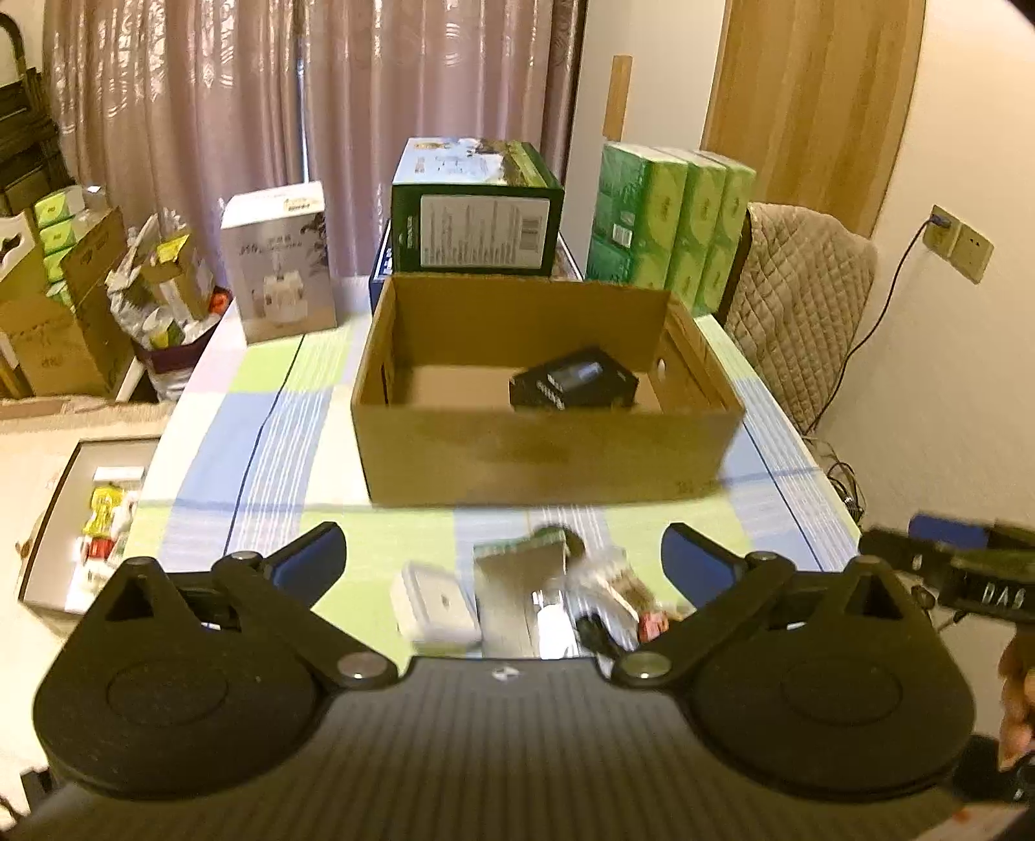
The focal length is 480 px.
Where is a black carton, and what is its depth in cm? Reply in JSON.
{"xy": [573, 386], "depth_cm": 52.7}
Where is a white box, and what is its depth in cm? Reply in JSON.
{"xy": [279, 261], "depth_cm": 54.3}
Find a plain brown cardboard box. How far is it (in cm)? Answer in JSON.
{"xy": [550, 446], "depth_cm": 39.6}
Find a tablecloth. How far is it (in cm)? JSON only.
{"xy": [272, 421], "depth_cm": 50.9}
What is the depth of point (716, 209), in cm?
61.6
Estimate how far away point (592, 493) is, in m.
0.450
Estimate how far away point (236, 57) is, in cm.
101.0
